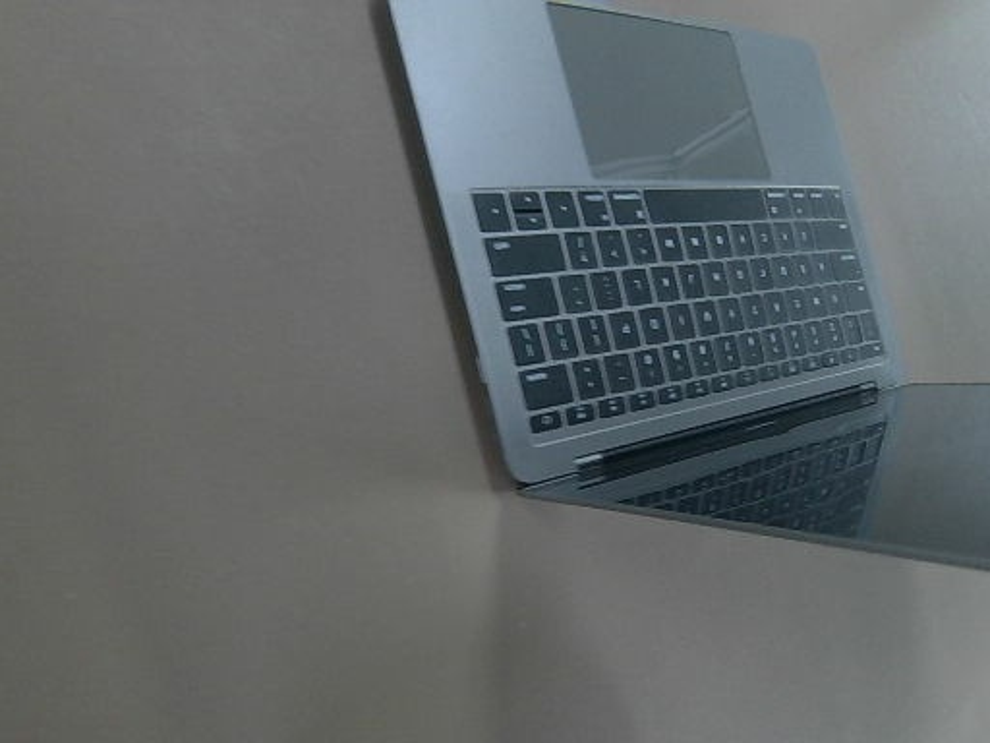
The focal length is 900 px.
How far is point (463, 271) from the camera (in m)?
0.352
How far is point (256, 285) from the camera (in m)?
0.309
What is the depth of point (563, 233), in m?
0.388
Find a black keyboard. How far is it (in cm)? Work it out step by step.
Pixel: (650, 298)
Edges: (660, 191), (706, 401)
Span in the image = sqrt((706 - 660)^2 + (401 - 191)^2) = 215 px
Physical span ≈ 10.3 cm
Distance from the camera = focal length * physical span / span in the image = 900 * 10.3 / 215 = 43.1 cm
